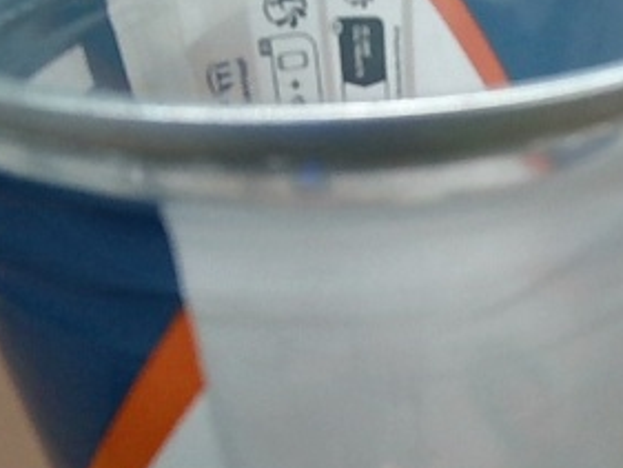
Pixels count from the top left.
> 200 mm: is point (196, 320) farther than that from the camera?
no
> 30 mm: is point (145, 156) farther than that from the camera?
yes
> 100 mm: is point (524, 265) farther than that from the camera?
no
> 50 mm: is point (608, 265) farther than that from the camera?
yes
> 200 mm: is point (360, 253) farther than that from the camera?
no
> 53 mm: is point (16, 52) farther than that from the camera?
yes
